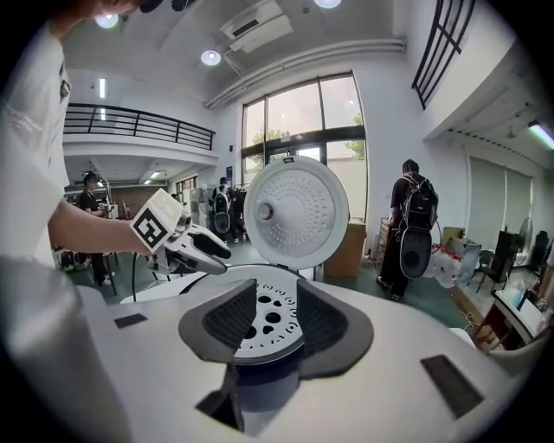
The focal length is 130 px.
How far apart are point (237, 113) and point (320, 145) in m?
2.978

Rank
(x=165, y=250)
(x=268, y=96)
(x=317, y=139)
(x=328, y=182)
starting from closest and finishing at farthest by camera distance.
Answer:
(x=165, y=250), (x=328, y=182), (x=317, y=139), (x=268, y=96)

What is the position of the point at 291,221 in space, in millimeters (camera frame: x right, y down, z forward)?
(33, 15, 306)

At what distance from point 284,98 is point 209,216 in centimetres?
435.9

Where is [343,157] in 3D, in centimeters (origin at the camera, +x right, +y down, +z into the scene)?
(146.6, -130.5, 259.9)

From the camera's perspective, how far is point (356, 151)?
2440 millimetres

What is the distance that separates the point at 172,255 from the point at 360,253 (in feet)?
6.409

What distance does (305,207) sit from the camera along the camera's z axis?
0.285 metres

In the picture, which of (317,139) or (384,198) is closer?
(384,198)

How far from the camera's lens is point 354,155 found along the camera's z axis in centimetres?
247.2

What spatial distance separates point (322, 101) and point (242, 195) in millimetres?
3261

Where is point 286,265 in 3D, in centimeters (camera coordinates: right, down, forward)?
(2.3, 11.9, 30.1)

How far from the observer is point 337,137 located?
2554 millimetres

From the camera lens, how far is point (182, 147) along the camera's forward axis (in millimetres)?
3069

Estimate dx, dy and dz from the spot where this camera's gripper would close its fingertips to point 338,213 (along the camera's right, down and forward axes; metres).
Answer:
(0.126, -0.057, 0.138)

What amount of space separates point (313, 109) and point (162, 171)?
558.9cm

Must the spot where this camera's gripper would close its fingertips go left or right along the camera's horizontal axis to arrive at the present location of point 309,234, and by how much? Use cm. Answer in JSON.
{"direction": "right", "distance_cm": 7.8}

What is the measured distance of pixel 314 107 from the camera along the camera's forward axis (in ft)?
8.855

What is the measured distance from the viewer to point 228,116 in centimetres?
374.8

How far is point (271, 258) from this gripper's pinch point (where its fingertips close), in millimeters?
228

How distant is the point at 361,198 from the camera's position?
98.85 inches

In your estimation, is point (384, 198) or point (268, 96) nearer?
point (384, 198)

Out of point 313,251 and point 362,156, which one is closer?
point 313,251

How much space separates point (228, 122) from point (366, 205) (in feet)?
15.752

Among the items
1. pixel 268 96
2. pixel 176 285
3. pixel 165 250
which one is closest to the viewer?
pixel 165 250

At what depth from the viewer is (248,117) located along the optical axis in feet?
12.391

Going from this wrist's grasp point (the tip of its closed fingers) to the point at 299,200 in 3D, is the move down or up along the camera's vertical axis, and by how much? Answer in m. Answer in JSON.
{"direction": "up", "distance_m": 0.088}
